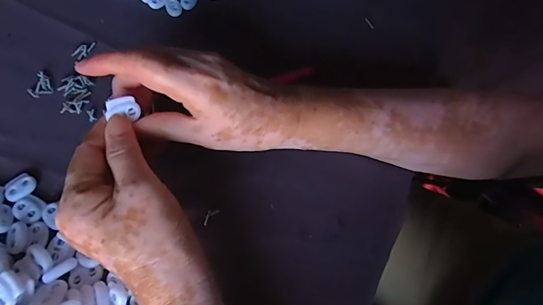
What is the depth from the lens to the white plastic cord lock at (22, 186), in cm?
29.3
